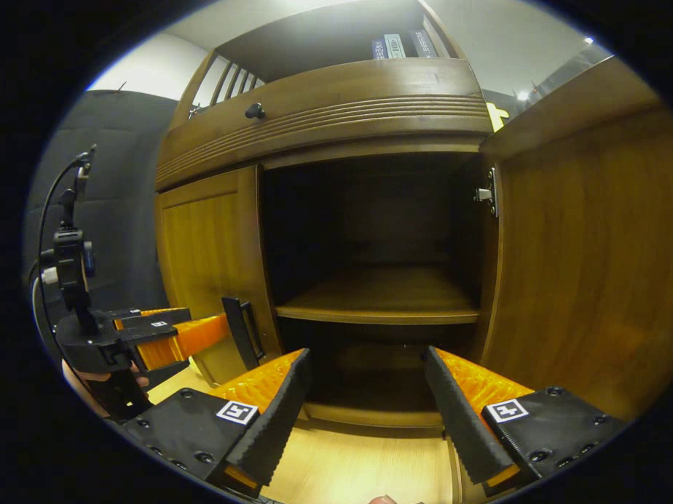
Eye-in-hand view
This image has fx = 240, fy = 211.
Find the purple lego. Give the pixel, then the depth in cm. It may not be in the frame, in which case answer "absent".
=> absent
What depth would a depth sensor at the camera report for the surface at (451, 218) (cm)?
=> The depth is 48.1 centimetres.
